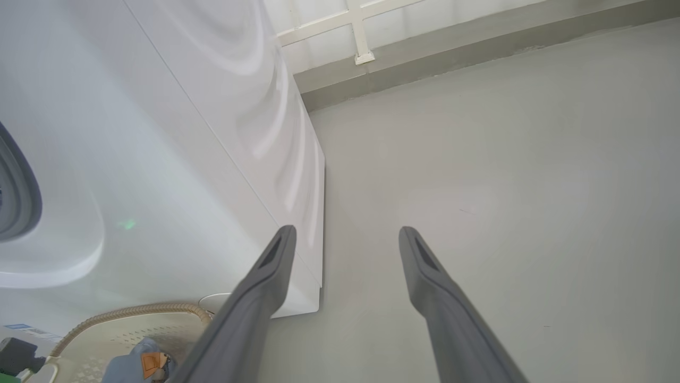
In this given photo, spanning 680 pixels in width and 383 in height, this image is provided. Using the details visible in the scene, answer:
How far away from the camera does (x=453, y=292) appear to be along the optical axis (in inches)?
2.97

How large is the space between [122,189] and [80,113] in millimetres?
68

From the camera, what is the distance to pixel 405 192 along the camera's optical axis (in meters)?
0.578

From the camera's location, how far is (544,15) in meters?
0.839

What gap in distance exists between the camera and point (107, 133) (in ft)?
0.594

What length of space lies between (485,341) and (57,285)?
1.639 feet

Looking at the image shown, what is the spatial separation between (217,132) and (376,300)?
340mm

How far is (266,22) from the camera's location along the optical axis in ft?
1.530

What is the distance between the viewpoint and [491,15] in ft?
3.153

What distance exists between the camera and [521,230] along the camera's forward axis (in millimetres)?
441

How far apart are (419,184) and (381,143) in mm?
205

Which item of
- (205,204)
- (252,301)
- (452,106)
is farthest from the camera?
(452,106)

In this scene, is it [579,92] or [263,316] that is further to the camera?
[579,92]

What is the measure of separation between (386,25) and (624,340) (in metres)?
1.157

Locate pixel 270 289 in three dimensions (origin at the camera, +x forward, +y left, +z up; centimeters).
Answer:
(8.2, 2.1, -2.4)

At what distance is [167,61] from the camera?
0.195 m

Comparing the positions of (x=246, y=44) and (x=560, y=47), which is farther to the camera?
(x=560, y=47)

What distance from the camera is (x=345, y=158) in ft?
2.383

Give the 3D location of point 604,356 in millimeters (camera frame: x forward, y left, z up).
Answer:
(300, -325, -175)

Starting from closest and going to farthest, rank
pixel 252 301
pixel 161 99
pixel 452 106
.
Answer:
1. pixel 252 301
2. pixel 161 99
3. pixel 452 106

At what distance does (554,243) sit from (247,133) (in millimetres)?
485

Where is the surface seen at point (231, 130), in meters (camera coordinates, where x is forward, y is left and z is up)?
(0.266, 0.110, 0.085)

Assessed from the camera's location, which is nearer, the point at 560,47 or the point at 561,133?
the point at 561,133
